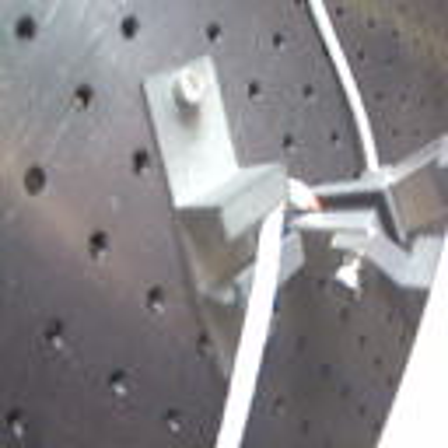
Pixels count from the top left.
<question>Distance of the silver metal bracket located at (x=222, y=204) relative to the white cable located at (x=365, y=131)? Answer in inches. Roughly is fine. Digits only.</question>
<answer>5</answer>
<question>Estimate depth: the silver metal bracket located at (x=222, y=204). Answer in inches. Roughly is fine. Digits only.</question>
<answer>4</answer>
